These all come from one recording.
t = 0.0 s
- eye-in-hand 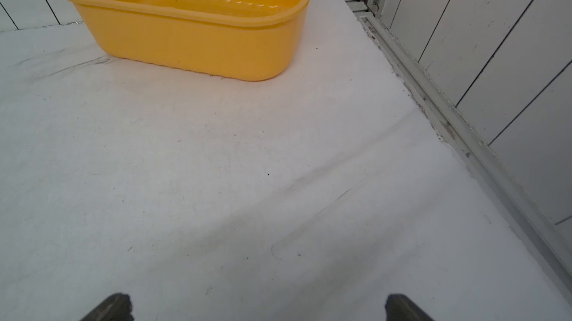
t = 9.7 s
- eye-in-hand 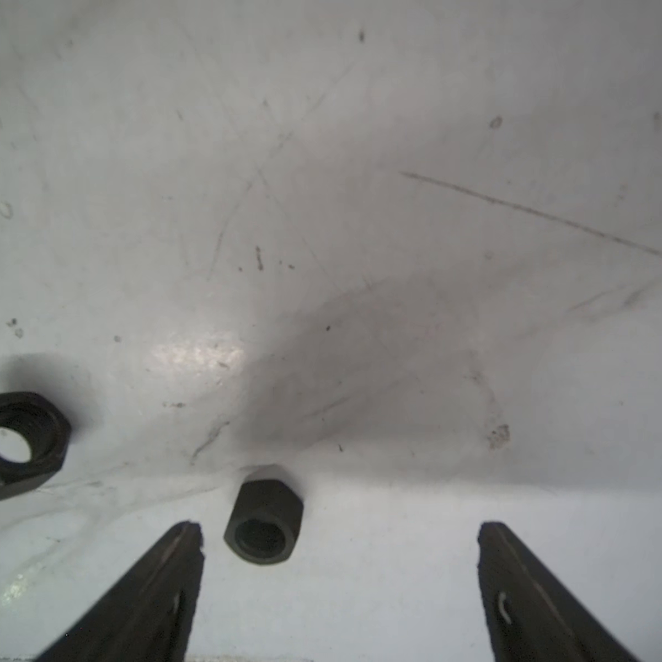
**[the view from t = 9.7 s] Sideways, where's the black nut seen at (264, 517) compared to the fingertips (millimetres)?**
Roughly 22 mm to the left.

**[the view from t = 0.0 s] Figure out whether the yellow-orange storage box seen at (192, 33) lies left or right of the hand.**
It's left for the yellow-orange storage box seen at (192, 33).

